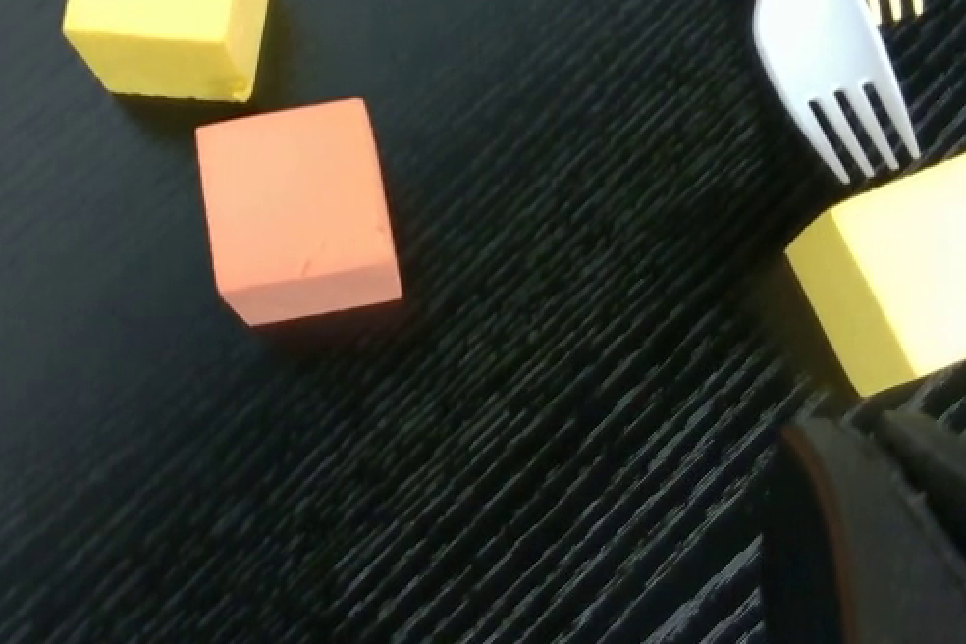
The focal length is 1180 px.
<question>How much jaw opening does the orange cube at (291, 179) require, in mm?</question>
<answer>That'd be about 35 mm.</answer>
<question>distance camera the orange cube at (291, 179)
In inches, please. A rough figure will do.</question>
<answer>Looks like 9 in.</answer>
